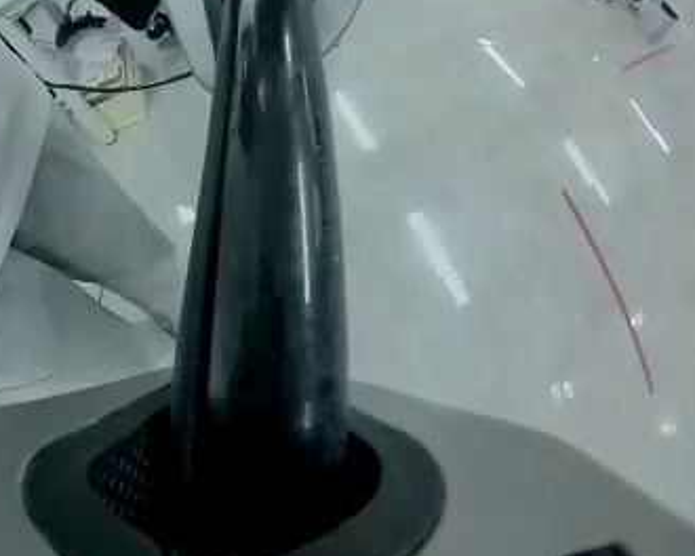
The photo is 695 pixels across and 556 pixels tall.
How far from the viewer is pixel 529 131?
1.284 meters

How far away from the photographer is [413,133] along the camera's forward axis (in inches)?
47.52

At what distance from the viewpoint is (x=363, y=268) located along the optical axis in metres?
1.087

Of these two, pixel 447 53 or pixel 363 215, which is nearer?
pixel 363 215

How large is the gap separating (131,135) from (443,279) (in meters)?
1.348

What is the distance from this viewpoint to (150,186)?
3.348 feet

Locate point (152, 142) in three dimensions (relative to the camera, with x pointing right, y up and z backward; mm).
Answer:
(-775, 544, -1047)

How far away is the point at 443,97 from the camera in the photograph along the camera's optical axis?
126.1cm

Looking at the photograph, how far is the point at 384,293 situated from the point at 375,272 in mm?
73

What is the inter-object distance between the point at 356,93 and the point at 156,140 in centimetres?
87.3

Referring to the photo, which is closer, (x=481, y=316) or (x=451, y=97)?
(x=481, y=316)

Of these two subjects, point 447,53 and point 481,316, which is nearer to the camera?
point 481,316

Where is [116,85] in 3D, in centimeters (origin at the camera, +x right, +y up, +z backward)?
(-81.9, 70.0, -81.9)

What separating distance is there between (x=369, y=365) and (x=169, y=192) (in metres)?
0.929

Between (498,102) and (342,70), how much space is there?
0.707 metres

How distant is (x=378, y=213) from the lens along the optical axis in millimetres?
1127

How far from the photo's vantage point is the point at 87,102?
806mm

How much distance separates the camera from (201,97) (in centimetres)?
111.4

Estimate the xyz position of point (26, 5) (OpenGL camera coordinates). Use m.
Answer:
(-0.805, 0.707, -0.354)

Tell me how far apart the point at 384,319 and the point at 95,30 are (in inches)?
59.54

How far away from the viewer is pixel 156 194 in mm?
1022
